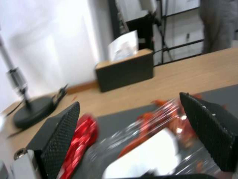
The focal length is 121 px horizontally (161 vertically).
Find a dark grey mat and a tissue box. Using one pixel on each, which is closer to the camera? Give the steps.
Dark grey mat: pixel (116, 122), depth: about 35.8 cm
Tissue box: pixel (125, 70), depth: about 50.3 cm
Depths: 35.8 < 50.3
Answer: dark grey mat
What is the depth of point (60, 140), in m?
0.084
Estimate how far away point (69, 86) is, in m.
0.608
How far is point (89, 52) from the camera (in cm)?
55.3
